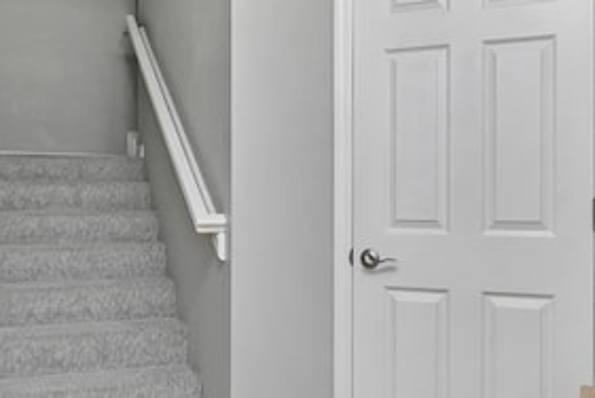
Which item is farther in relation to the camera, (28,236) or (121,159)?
(121,159)

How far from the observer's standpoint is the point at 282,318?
262cm

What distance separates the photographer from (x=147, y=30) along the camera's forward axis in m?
4.57

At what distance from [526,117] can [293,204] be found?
834mm

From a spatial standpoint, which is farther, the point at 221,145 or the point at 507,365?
the point at 221,145

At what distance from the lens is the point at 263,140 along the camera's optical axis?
2.64 metres

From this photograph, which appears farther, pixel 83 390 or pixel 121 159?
pixel 121 159

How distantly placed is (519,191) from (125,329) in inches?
72.8

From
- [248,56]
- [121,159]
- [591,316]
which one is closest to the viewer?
[591,316]

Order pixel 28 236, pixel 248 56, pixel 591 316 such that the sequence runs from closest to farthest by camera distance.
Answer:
pixel 591 316 < pixel 248 56 < pixel 28 236

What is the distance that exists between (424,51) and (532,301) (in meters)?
0.85

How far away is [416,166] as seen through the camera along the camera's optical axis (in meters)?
2.41

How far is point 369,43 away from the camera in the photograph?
246 cm

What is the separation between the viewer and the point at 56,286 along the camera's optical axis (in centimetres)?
343

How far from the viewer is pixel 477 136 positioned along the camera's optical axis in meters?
2.30

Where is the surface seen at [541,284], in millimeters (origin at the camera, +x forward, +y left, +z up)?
(2221, -733, -257)

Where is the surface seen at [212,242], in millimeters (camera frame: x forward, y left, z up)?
(2934, 330, -170)

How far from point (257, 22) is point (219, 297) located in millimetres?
1031

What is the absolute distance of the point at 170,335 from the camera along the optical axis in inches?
130

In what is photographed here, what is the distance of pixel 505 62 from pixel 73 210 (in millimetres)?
2569

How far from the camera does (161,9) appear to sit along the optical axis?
4.09 meters

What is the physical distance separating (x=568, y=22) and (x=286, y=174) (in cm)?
103

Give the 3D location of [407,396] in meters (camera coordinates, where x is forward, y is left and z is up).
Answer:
(2.42, -0.36, -0.64)
